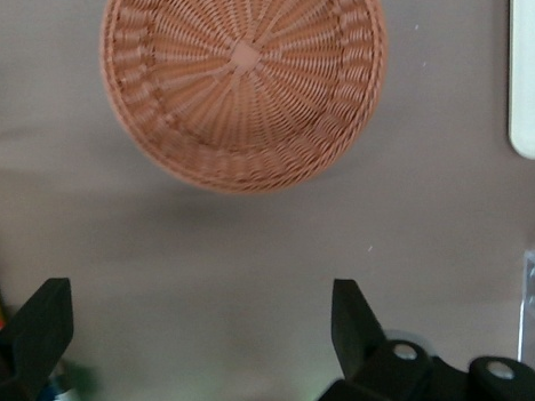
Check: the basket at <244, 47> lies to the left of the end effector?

no

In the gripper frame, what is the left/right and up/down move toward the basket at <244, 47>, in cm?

right 2.0 cm / up 10.3 cm

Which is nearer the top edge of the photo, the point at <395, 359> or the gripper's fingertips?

the gripper's fingertips

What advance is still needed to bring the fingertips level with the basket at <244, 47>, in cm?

34.9 cm

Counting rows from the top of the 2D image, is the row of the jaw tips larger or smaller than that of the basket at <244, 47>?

larger

